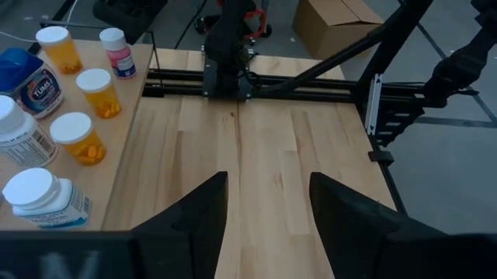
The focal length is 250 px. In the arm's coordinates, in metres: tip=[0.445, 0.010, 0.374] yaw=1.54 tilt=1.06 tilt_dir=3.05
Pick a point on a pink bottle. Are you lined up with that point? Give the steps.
Pink bottle: pixel (112, 39)
Where the gripper would land if it went straight down: below the image
Gap right in the image ≈ -0.215 m
Gap up in the image ≈ 0.323 m
Image right, in the arm's axes = (cos(yaw), sin(yaw)) = (cos(1.54), sin(1.54)) = (0.031, 1.000)
Image up, in the arm's axes = (-sin(yaw), cos(yaw)) = (-1.000, 0.031)
Move = gap right × image right + gap up × image up = -0.215 × (0.031, 1.000) + 0.323 × (-1.000, 0.031) = (-0.330, -0.205) m
Target = tip + move = (0.445, 0.010) + (-0.330, -0.205) = (0.115, -0.195) m
Length of the move = √((-0.330)² + (-0.205)²) = 0.388 m
Lined up (within 0.02 m)? 0.388 ≥ 0.02, so no
